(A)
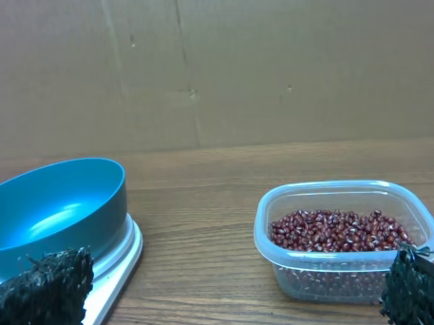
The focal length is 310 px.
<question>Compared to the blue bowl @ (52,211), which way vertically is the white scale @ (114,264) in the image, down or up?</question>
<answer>down</answer>
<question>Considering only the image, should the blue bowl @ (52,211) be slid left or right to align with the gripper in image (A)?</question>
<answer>right</answer>
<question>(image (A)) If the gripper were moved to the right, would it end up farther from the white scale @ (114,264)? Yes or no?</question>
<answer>yes</answer>
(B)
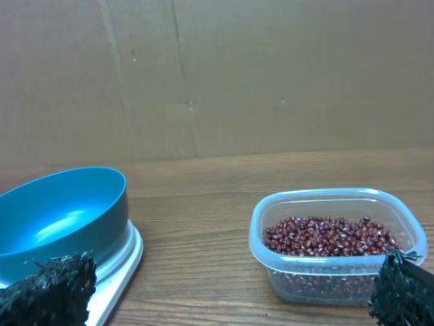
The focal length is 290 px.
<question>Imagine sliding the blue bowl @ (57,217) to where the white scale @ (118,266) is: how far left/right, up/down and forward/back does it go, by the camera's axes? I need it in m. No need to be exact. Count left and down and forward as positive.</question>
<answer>[-0.11, +0.04, -0.06]</answer>
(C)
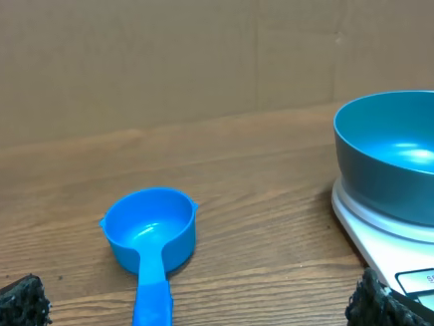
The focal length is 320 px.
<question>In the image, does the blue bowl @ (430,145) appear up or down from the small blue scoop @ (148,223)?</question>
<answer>up</answer>
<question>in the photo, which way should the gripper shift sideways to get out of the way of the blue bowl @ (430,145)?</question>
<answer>left</answer>
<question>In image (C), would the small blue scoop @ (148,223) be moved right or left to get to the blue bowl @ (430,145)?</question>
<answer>right</answer>
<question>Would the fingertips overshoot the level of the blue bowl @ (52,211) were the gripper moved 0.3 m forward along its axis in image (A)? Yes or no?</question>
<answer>yes</answer>
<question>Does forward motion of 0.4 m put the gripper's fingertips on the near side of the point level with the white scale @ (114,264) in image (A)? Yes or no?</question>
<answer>no</answer>
